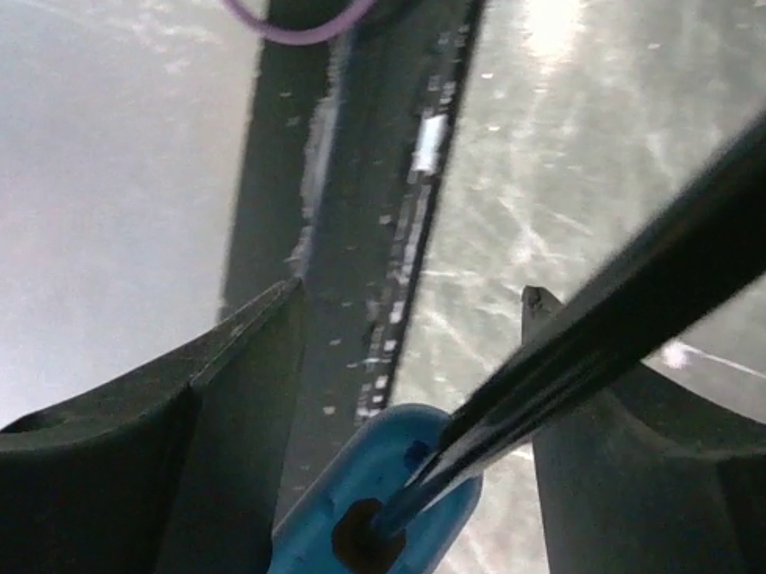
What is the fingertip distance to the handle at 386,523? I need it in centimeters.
about 4.6 centimeters
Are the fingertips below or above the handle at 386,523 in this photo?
above
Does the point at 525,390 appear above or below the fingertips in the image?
below
